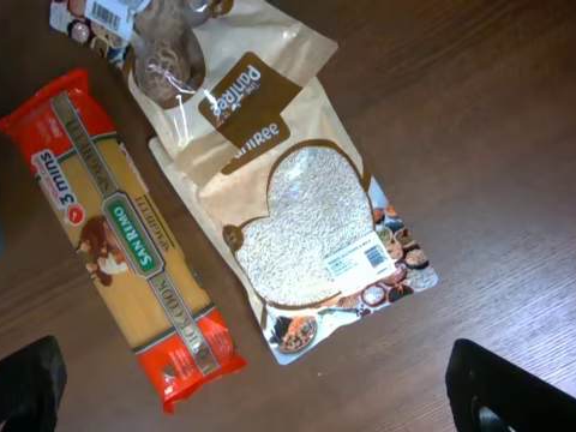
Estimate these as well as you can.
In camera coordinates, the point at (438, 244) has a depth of 13.8 inches.
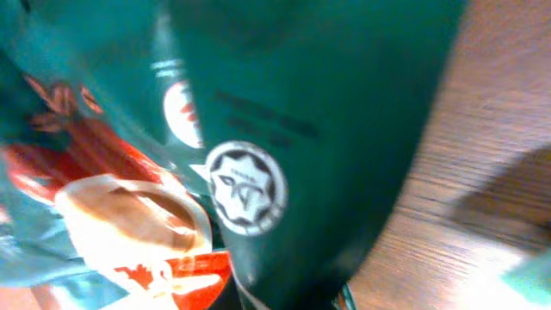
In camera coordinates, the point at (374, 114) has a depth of 4.4 inches.
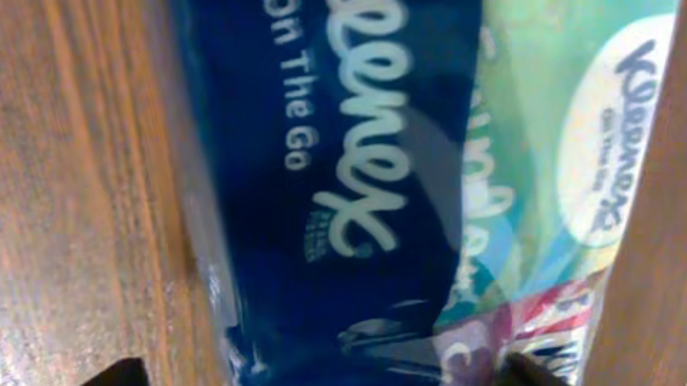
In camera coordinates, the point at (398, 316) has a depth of 2.6 inches.
